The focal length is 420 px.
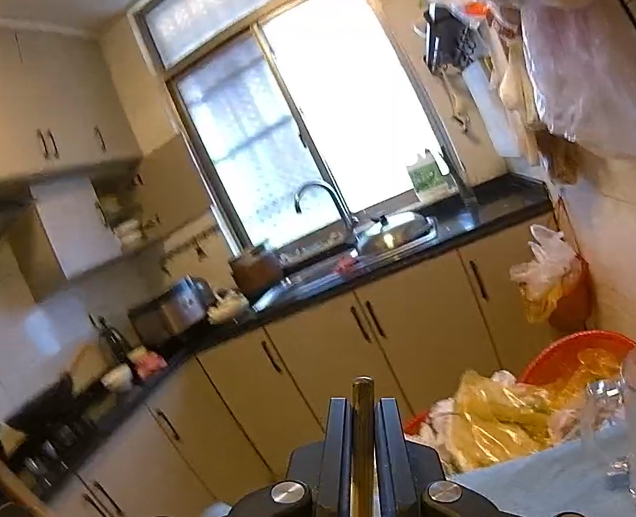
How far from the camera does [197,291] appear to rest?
1.728 m

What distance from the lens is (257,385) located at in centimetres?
156.0

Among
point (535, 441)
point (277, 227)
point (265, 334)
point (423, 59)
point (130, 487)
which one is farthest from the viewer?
point (277, 227)

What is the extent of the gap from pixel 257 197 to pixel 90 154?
88.5 cm

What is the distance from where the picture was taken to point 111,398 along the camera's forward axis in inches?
52.95

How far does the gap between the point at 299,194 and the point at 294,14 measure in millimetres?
942

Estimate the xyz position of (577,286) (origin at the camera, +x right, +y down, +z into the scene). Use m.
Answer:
(0.692, 0.062, 0.953)

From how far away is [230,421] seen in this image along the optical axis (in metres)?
1.610

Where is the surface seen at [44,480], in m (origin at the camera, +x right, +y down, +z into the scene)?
(-0.784, 0.581, 0.842)

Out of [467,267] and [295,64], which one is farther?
[295,64]

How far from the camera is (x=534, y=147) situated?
2.451ft

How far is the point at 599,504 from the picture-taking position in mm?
273

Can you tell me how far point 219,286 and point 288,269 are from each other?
0.391m

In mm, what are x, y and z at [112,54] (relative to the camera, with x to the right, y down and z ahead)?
(-1187, -1185, 1946)

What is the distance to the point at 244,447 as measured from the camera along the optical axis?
63.51 inches

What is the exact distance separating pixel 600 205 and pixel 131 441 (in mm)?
1442

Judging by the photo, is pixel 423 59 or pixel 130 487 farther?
pixel 423 59

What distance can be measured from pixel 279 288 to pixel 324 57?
3.625 feet

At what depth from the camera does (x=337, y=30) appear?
1.770 m

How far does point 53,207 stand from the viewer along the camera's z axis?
1461 mm

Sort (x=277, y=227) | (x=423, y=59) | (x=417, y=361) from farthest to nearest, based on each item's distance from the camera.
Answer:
(x=277, y=227), (x=423, y=59), (x=417, y=361)

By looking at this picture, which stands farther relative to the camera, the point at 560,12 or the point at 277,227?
the point at 277,227

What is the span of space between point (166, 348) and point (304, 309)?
25.43 inches
